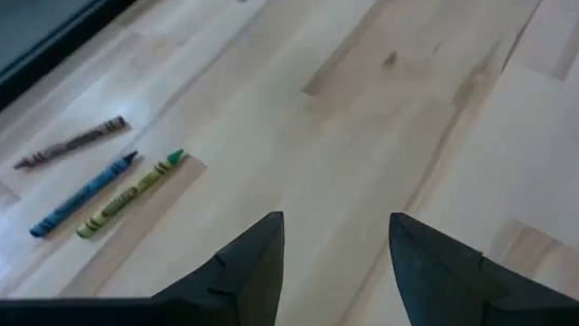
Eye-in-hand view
[request] Estimate depth: the spot at pixel (209, 13).
[A] 353 millimeters [B] 3625 millimeters [C] 767 millimeters [D] 1668 millimeters
[reply] [A] 353 millimeters
[request] closer one? the spot at pixel (466, 196) / the spot at pixel (61, 175)
[A] the spot at pixel (466, 196) [B] the spot at pixel (61, 175)
[reply] [A] the spot at pixel (466, 196)
[request] Find the distance between the spot at pixel (208, 265) and the camera.
[A] 39 millimeters [B] 71 millimeters
[reply] [B] 71 millimeters
[request] What is the direct line distance between the spot at pixel (490, 35) and the spot at pixel (209, 13)?
[A] 429 millimeters [B] 266 millimeters
[reply] [B] 266 millimeters
[request] From the camera's viewpoint, is the spot at pixel (433, 267) closer in than the spot at pixel (490, 35)?
[A] No [B] Yes
[reply] [B] Yes
[request] Is the spot at pixel (182, 255) less than 100 millimeters away from where the picture was taken?
[A] No [B] Yes
[reply] [A] No
[request] What is the Euclidean distance between the spot at pixel (433, 267) and the spot at pixel (61, 175)?
[A] 298 millimeters [B] 496 millimeters
[reply] [A] 298 millimeters
